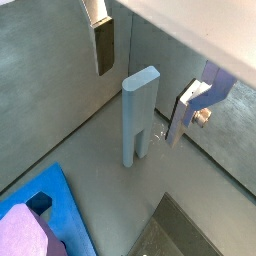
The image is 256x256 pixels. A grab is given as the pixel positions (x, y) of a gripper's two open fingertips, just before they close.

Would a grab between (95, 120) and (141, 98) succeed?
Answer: No

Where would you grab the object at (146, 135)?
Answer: [[112, 113], [161, 87]]

